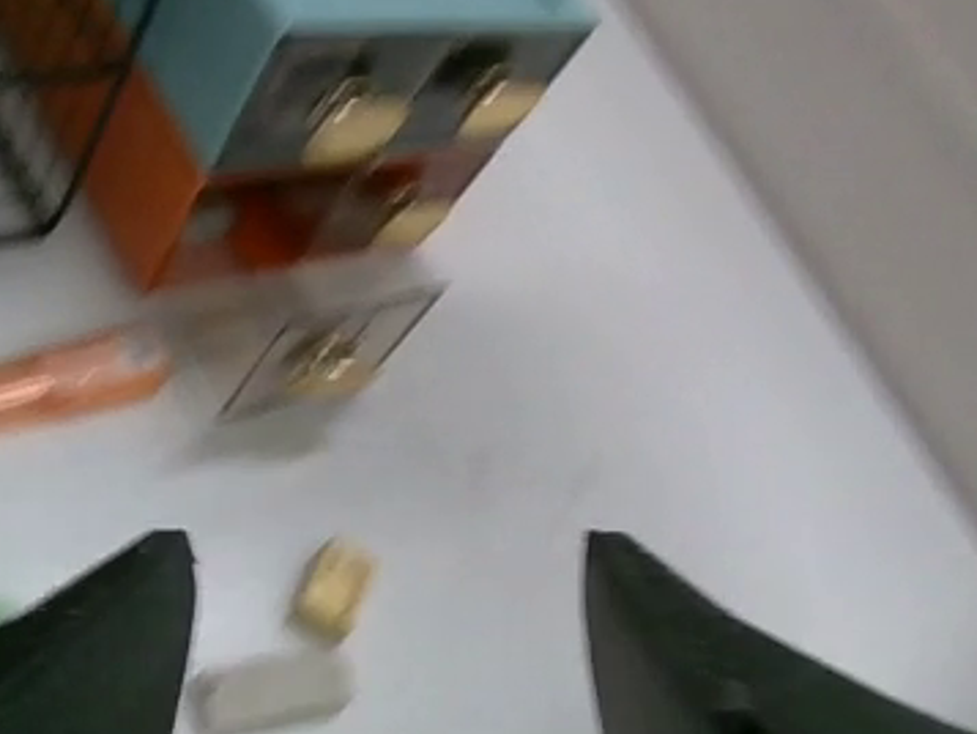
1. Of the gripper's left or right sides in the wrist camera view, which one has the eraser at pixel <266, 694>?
Left.
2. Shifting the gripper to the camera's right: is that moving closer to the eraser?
No.
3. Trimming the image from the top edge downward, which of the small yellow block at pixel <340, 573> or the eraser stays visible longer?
The eraser.
